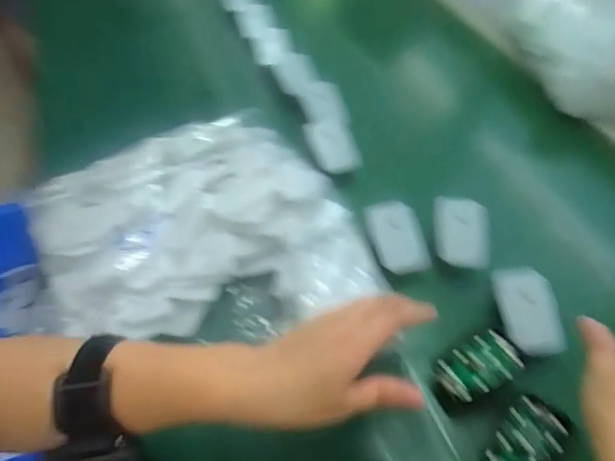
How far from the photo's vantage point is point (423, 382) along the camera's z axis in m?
0.412

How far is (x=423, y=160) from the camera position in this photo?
1269 millimetres

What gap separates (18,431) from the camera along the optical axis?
28.9 cm

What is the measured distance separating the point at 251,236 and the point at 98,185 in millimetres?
163

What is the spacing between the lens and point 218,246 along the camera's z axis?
45.6cm

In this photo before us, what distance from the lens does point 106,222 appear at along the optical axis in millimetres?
443

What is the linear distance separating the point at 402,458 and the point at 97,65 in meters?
1.337

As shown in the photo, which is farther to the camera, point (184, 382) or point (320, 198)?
point (320, 198)

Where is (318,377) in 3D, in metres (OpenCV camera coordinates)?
(0.007, 0.090, 0.293)

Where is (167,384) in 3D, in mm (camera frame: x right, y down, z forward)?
(-86, 95, 294)

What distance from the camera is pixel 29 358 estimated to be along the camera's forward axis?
300 mm

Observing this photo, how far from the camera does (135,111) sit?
1455mm

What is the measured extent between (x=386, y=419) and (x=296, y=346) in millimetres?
141

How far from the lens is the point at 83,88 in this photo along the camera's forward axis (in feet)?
4.746

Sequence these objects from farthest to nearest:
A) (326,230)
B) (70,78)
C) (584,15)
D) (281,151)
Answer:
(70,78) → (584,15) → (281,151) → (326,230)

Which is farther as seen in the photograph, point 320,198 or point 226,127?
point 226,127

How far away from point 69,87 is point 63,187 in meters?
1.140

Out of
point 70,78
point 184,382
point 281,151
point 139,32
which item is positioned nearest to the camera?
point 184,382

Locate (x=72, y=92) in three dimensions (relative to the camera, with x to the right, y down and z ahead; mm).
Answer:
(-717, -421, 1457)

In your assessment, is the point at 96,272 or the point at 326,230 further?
the point at 326,230

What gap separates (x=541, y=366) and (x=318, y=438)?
7.72 inches

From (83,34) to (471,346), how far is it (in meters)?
1.264

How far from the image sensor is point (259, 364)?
0.969 ft
